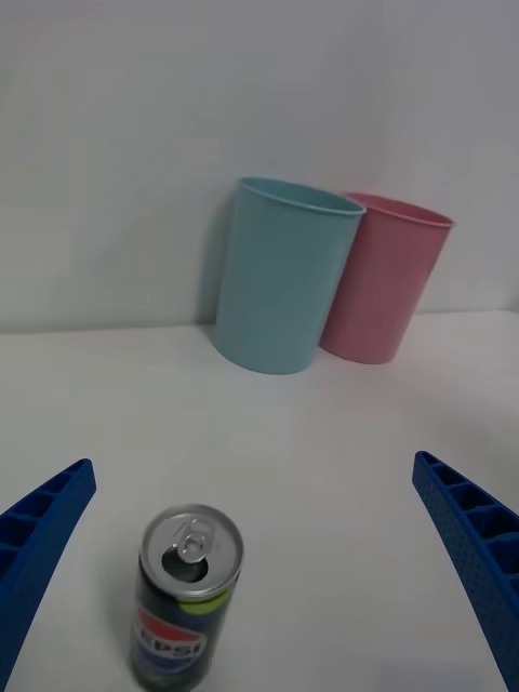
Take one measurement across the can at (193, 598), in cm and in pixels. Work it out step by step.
Actual size ~ 4.6 cm
Edges: (136, 593), (229, 602)
Size in the image = sqrt((229 - 136)**2 + (602 - 593)**2) = 93 px
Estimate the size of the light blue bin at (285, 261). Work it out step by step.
Actual size ~ 26.8 cm
Edges: (245, 366), (305, 186)
Size in the image = sqrt((305 - 245)**2 + (366 - 186)**2) = 190 px
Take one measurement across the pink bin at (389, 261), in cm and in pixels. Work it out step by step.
Actual size ~ 26.7 cm
Edges: (362, 362), (402, 202)
Size in the image = sqrt((402 - 362)**2 + (362 - 202)**2) = 165 px
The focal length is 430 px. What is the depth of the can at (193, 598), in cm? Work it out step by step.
Depth = focal length * actual size / size in the image = 430 * 4.6 / 93 = 21.3 cm
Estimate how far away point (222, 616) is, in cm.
21.7
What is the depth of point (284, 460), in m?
0.425
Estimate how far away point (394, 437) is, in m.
0.493
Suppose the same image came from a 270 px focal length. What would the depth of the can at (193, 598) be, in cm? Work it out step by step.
Depth = focal length * actual size / size in the image = 270 * 4.6 / 93 = 13.4 cm
